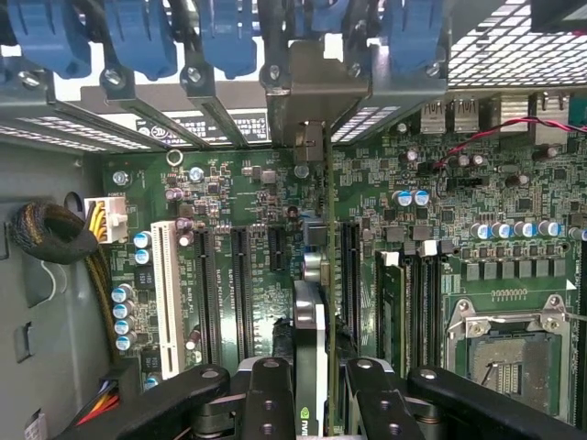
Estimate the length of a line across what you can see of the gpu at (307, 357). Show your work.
Real size ≈ 1.1 cm
Opposite edges: (295, 358), (326, 357)
Apparent size = √((326 - 295)² + (358 - 357)²) = 31 px
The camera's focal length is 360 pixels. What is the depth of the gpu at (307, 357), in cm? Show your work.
Depth = focal length · real size / apparent size = 360 · 1.1 / 31 = 12.8 cm
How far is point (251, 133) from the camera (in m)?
0.161
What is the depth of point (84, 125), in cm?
12.0
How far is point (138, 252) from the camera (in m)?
0.195
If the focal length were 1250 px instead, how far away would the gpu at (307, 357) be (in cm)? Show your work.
Depth = focal length · real size / apparent size = 1250 · 1.1 / 31 = 44.4 cm
